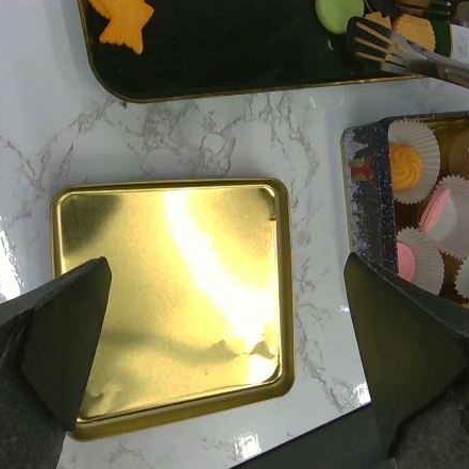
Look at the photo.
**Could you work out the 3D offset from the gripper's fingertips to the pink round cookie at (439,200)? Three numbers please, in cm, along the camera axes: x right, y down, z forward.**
(18.5, -3.2, 21.2)

